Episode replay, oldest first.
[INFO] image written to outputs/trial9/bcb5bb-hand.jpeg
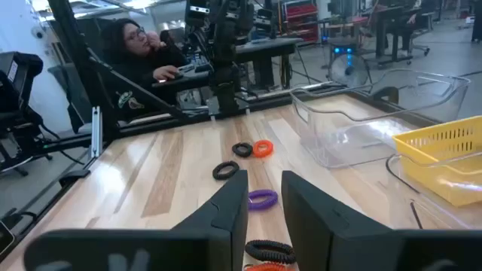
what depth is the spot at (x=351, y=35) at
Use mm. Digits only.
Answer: 3823
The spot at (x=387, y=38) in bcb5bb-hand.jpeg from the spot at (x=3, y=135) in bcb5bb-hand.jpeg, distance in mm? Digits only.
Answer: 4658
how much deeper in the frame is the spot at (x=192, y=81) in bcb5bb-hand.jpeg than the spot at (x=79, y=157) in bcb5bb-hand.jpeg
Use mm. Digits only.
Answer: 532
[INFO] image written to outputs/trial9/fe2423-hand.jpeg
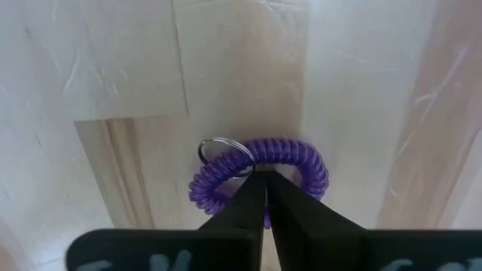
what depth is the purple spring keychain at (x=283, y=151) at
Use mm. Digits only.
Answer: 93
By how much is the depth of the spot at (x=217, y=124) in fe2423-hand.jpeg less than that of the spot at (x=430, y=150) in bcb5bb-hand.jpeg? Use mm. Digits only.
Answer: 275
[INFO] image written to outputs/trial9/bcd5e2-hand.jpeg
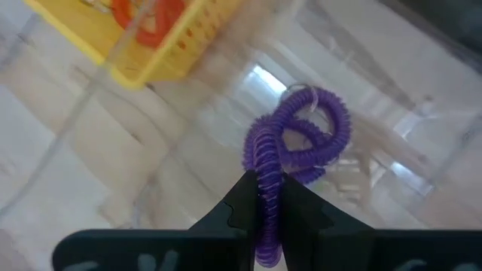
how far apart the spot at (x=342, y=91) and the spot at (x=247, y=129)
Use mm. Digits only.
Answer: 66
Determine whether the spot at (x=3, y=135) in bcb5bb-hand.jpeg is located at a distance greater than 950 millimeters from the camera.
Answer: No.
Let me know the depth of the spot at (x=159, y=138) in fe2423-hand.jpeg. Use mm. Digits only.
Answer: 92
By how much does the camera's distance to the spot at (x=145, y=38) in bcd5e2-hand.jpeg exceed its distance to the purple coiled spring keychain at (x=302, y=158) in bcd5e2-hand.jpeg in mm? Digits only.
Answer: 24
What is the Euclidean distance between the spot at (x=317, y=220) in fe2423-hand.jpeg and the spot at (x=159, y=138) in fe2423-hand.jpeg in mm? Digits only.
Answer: 62
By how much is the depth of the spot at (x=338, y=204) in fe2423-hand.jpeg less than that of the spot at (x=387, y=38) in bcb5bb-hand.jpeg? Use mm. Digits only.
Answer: 3779
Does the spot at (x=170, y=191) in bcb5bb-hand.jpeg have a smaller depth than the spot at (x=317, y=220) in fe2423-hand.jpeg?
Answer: No.
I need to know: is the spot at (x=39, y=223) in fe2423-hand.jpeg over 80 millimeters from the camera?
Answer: Yes.
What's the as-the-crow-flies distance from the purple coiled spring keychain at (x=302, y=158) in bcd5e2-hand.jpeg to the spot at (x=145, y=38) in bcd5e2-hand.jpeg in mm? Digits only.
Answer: 133
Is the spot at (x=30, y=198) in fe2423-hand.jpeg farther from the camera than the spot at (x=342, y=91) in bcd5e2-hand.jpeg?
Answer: No.
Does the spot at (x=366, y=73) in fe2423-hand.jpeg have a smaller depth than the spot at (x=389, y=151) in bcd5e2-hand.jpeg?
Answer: Yes.
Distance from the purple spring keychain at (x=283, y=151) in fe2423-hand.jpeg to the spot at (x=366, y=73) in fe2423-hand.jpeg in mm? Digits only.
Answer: 40
